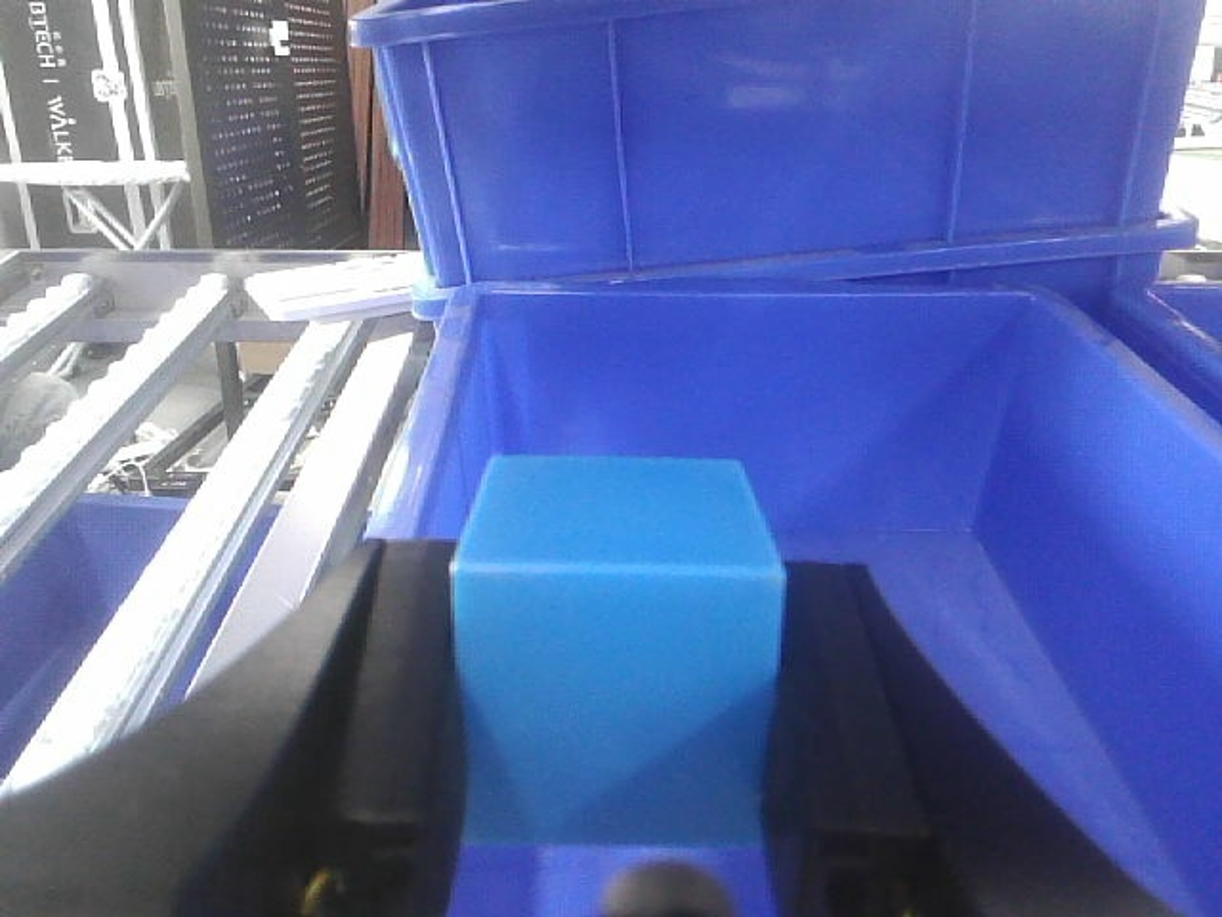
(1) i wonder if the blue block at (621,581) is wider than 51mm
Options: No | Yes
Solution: No
